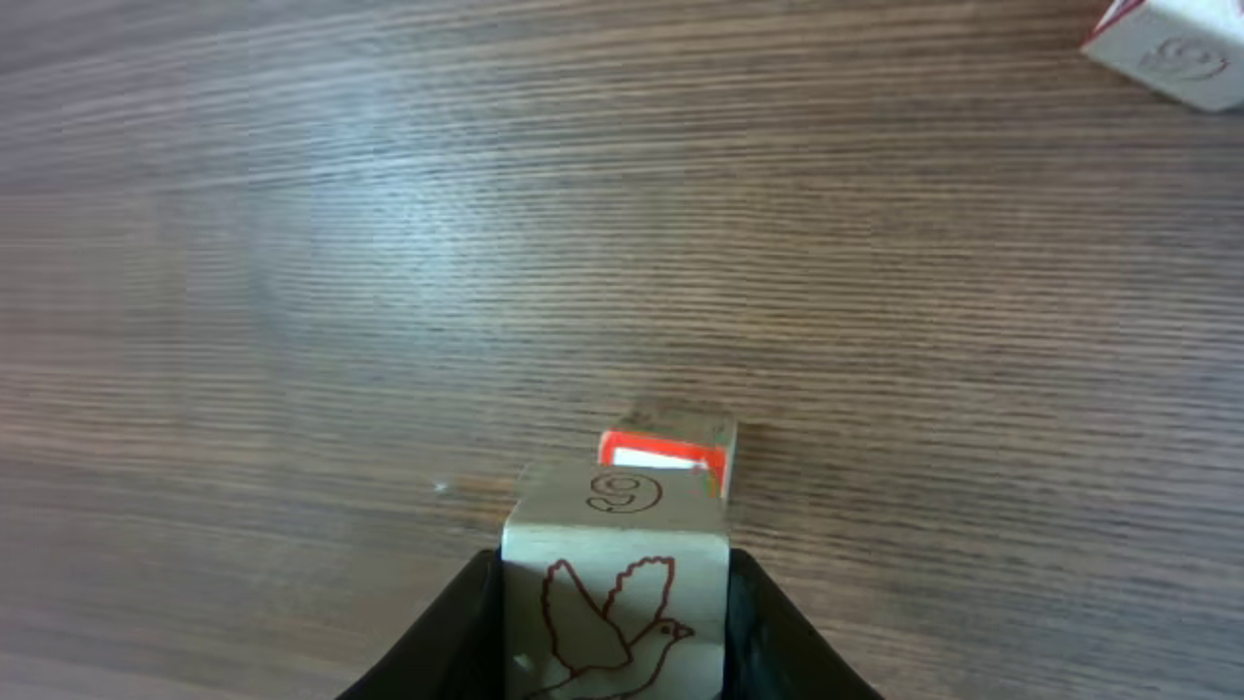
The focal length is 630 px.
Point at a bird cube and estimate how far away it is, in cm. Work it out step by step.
Pixel: (615, 543)
Opposite edges: (504, 583), (725, 583)
Size in pixels = 725 - 504 = 221 px
Real size ~ 3.0 cm
Depth = focal length * real size / size in pixels = 630 * 3.0 / 221 = 8.6 cm
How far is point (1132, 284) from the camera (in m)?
0.143
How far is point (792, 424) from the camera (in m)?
0.167
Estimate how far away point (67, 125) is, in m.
0.218
